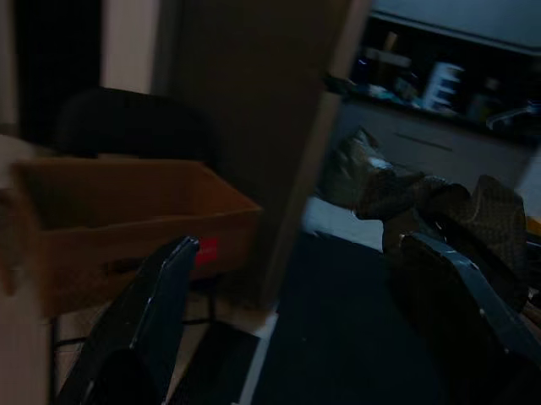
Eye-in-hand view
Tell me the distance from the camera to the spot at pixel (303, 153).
approximately 1.038 m
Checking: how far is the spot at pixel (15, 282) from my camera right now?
approximately 1.124 m
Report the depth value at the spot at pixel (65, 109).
approximately 0.869 m
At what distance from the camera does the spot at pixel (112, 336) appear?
approximately 0.067 m
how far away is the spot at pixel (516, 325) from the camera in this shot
approximately 0.069 m
